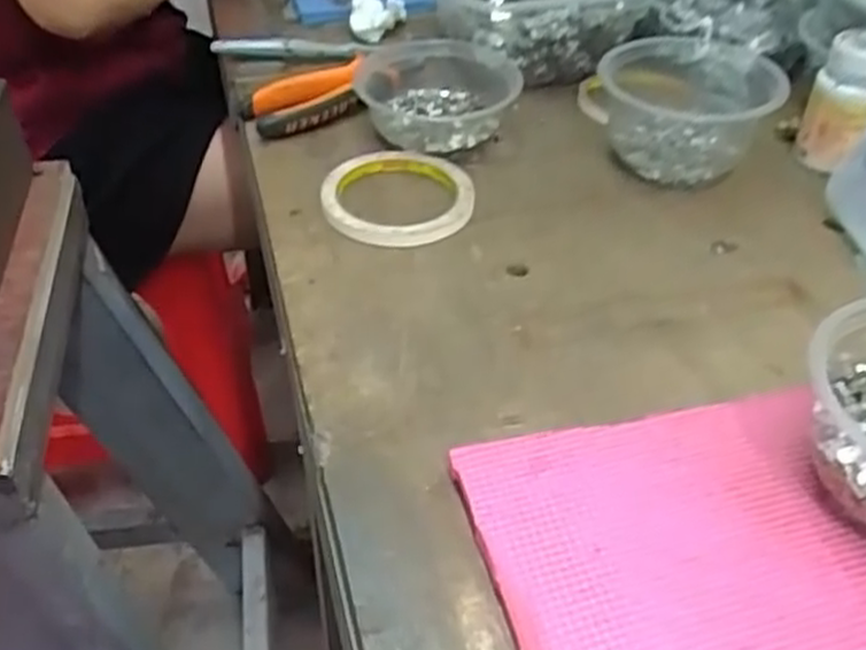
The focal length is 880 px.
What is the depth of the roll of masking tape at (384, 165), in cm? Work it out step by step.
Endpoints: (319, 198), (475, 198)
Real span ≈ 10.2 cm
Span in pixels = 475 − 319 = 156 px
Depth = focal length × real span ÷ span in pixels = 880 × 10.2 ÷ 156 = 57.5 cm
